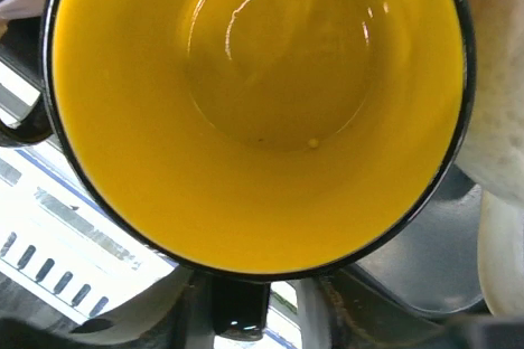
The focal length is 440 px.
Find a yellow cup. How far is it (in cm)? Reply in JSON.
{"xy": [260, 77], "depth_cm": 14.5}
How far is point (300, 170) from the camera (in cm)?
13.3
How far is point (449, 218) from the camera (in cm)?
18.1
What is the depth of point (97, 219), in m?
0.202
